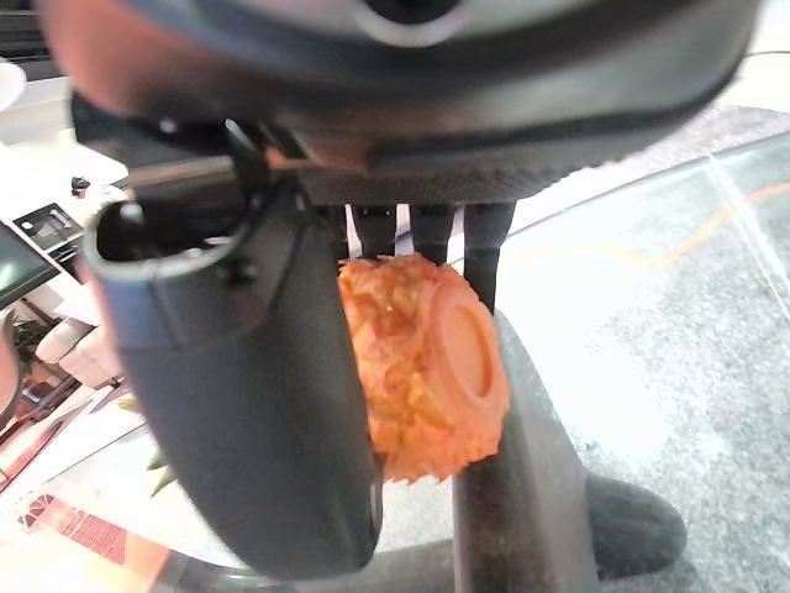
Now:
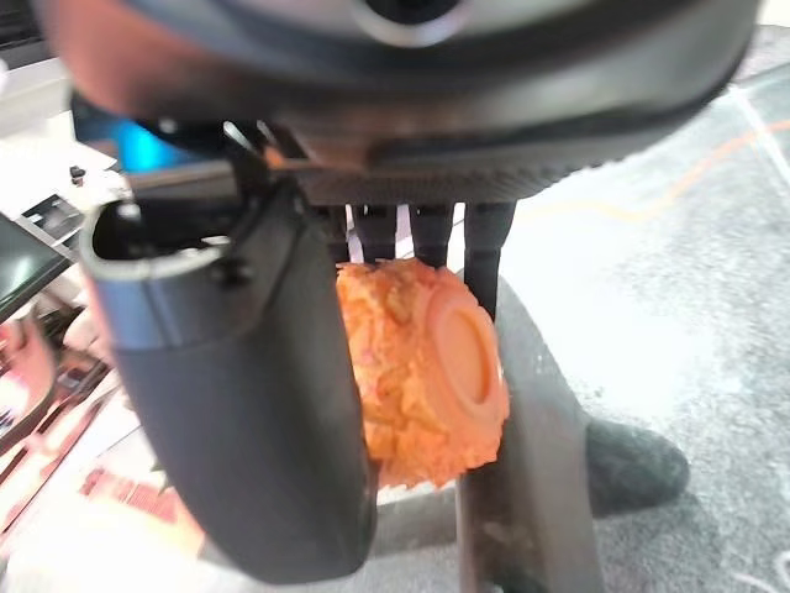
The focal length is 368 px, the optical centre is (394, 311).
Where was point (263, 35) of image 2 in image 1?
on the gripper
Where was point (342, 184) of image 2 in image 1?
on the gripper
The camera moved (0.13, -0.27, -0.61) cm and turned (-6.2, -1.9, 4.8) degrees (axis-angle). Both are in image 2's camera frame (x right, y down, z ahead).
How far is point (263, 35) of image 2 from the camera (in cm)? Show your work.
In image 1: it moves with the camera, so can't triangulate
Depth: about 4.1 cm
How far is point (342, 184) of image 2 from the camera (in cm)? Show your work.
In image 1: it moves with the camera, so can't triangulate
Depth: about 6.3 cm
